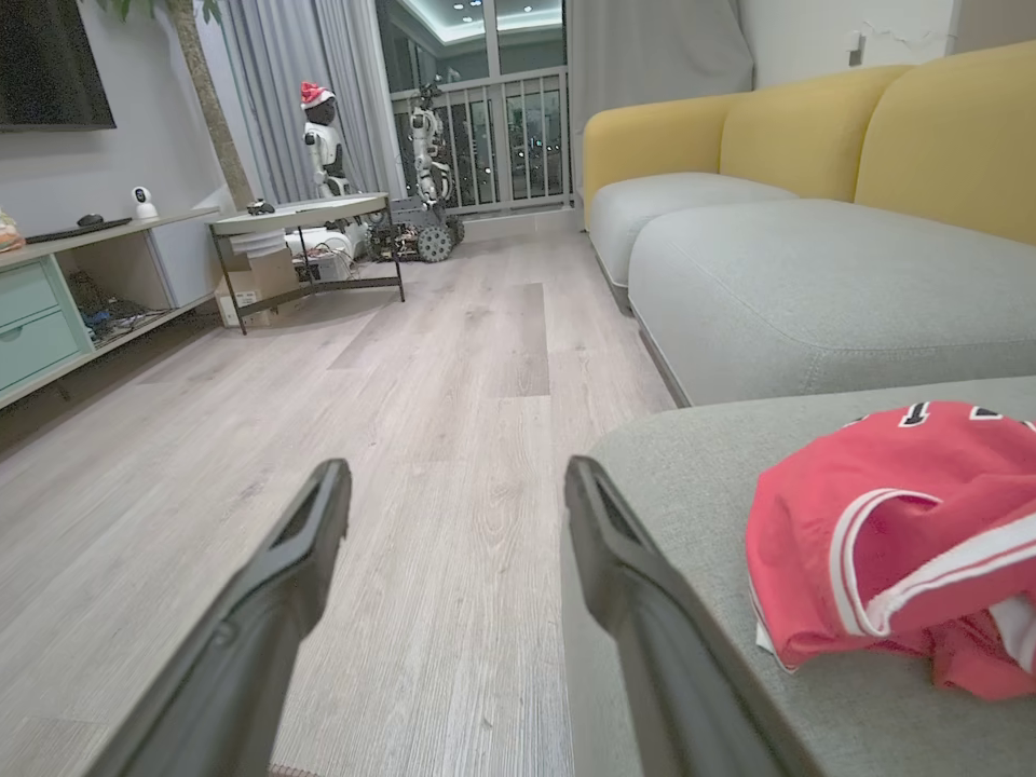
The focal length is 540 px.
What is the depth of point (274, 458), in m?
1.297
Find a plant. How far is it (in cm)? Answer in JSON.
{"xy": [198, 57], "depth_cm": 255.9}
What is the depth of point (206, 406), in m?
1.658
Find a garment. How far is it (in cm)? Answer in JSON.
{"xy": [945, 525], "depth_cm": 22.9}
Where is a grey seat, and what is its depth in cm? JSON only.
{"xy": [878, 724], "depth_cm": 23.6}
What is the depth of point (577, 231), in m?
3.516
